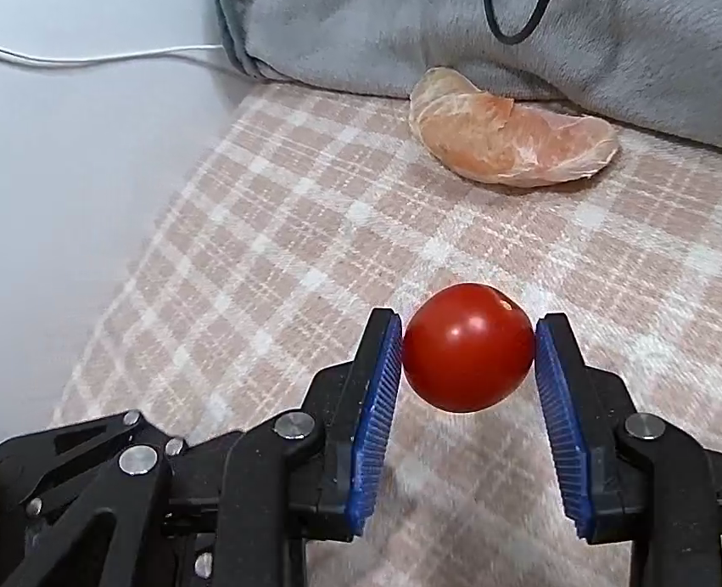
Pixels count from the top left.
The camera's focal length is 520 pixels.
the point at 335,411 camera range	3.6 inches.
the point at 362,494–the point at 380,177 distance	7.6 inches.
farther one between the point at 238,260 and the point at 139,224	The point at 139,224.
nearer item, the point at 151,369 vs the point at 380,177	The point at 380,177.
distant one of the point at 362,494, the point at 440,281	The point at 440,281.
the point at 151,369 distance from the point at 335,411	9.1 inches.
